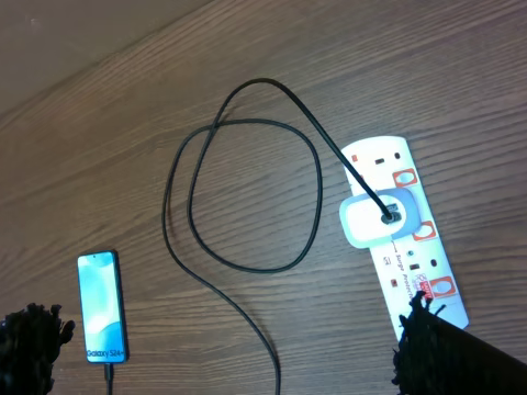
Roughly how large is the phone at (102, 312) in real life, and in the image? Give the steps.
Real size ≈ 15.7 cm
Opposite edges: (96, 253), (108, 362)
Apparent size = √((108 − 96)² + (362 − 253)²) = 110 px
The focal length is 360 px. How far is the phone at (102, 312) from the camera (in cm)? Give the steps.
Depth = focal length × real size ÷ apparent size = 360 × 15.7 ÷ 110 = 51.4 cm
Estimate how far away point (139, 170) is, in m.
0.521
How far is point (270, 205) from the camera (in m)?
0.436
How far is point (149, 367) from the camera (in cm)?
49.1
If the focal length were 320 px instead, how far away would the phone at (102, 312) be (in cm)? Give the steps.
Depth = focal length × real size ÷ apparent size = 320 × 15.7 ÷ 110 = 45.7 cm
